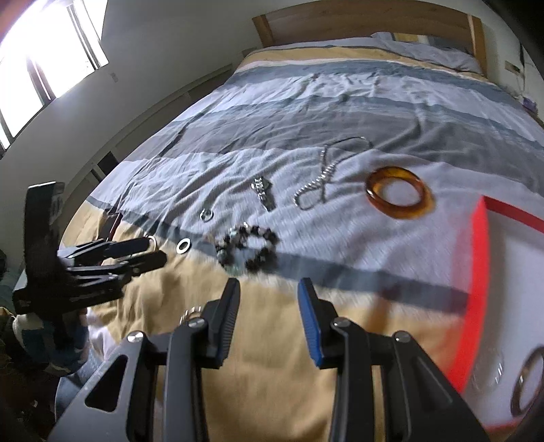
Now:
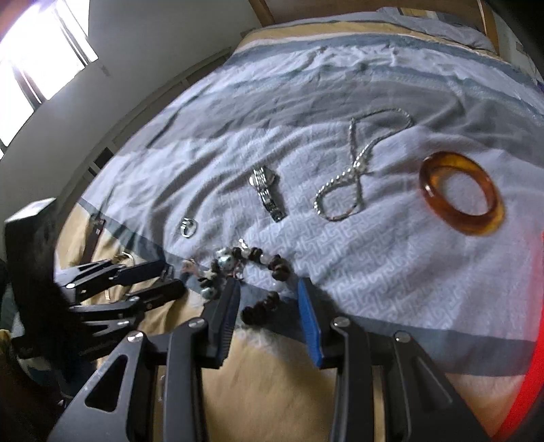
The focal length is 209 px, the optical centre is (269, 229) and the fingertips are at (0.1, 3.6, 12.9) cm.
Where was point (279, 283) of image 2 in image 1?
[269, 244]
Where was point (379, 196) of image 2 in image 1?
[336, 196]
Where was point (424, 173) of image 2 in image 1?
[368, 182]
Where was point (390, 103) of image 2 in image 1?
[357, 131]
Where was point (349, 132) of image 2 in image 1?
[322, 154]
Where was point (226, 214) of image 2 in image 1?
[235, 207]
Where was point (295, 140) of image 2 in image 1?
[284, 159]
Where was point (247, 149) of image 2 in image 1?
[249, 164]
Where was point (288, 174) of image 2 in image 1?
[277, 182]
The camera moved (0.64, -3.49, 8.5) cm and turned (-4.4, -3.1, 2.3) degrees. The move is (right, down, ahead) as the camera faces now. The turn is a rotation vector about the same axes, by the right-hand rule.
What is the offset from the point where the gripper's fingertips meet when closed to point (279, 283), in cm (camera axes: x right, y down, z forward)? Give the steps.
Same point in image 1: (269, 244)
Lens distortion: small
With the camera's turn undone = (269, 244) rotated by (4.4, 3.1, -2.3) degrees = (281, 228)
Shift in y = 228 - 283 = -55 px
Pixels from centre = 228 - 229 = -1 px
Depth = (focal length * move down - pixels from centre * move ahead) / shift = (209 * (-3.49) - (-1) * 8.5) / (-55) = (-729.41 - (-8.5)) / (-55) = -720.91 / (-55) = 13.1 cm
Right of the camera = (x - centre x) * depth / focal length = (279 - 269) * 13.1 / 209 = 0.6 cm
Down from the camera = (y - centre y) * depth / focal length = (283 - 229) * 13.1 / 209 = 3.4 cm
From the fingertips = (right, down, depth) - fingertips = (0.6, 3.4, 13.1) - (0.1, 3.6, 12.9) = (0.5, -0.2, 0.2) cm
Between the fingers? yes
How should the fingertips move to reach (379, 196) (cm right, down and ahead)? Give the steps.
Same point in image 1: (336, 196)
Lens distortion: too large to triangulate
Depth: about 13.3 cm
Right of the camera: about 7.9 cm
Down from the camera: about -2.3 cm
From the fingertips = (right, down, depth) - fingertips = (7.9, -2.3, 13.3) - (0.1, 3.6, 12.9) = (7.8, -5.9, 0.4) cm
Between the fingers? no
